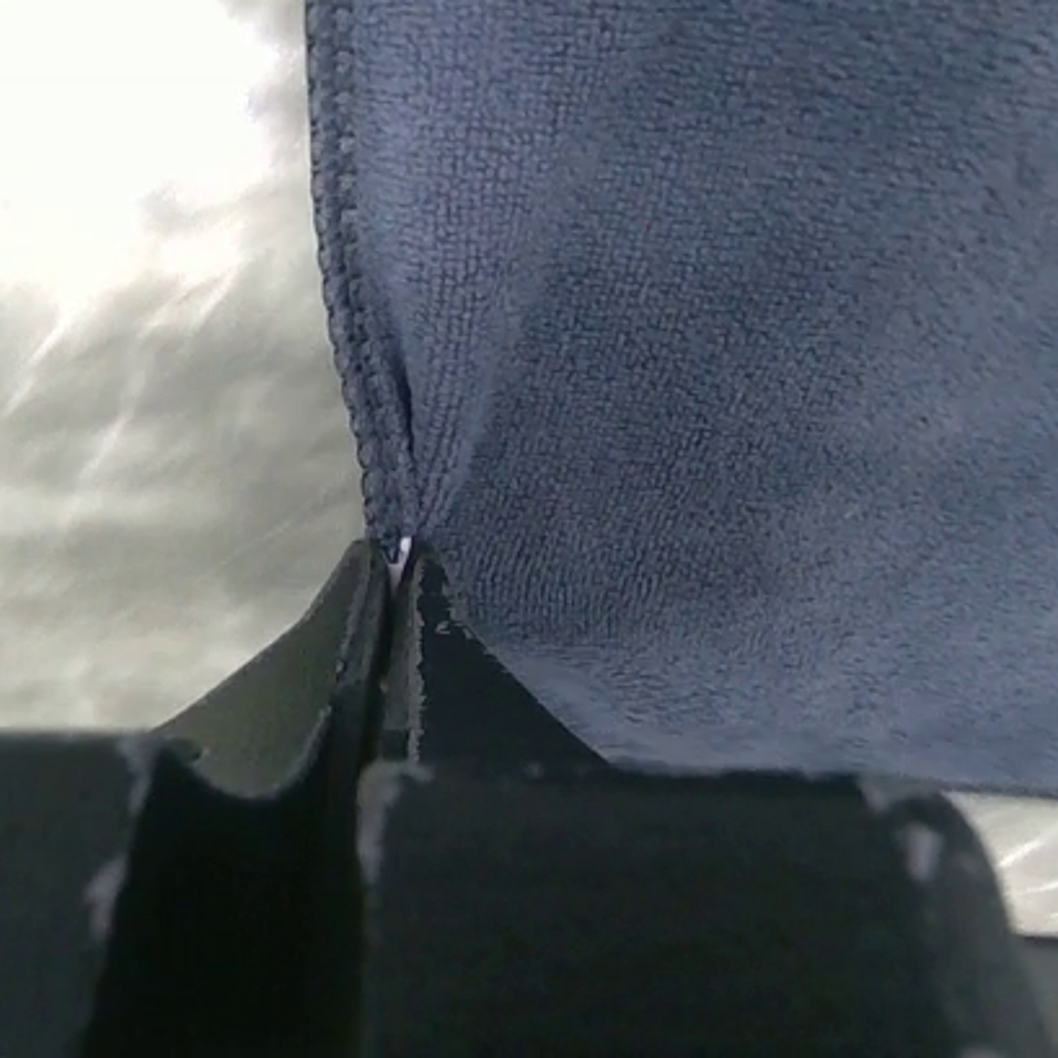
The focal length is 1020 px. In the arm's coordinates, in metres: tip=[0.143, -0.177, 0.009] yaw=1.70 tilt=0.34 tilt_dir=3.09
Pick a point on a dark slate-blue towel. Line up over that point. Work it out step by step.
Dark slate-blue towel: pixel (792, 177)
Going straight down, the gripper lands at: (400, 553)
Error right in the picture ≈ 0.048 m
Error up in the picture ≈ 0.057 m
Picture right, in the arm's axes = (cos(yaw), sin(yaw)) = (cos(1.70), sin(1.70)) = (-0.129, 0.992)
Picture up, in the arm's axes = (-sin(yaw), cos(yaw)) = (-0.992, -0.129)
Move = error right × picture right + error up × picture up = 0.048 × (-0.129, 0.992) + 0.057 × (-0.992, -0.129) = (-0.063, 0.040) m
New position = tip + move = (0.143, -0.177) + (-0.063, 0.040) = (0.080, -0.137) m
Distance to move = √((-0.063)² + 0.040²) = 0.075 m
Lined up to begin with (within 0.02 m)? 0.075 ≥ 0.02, so no
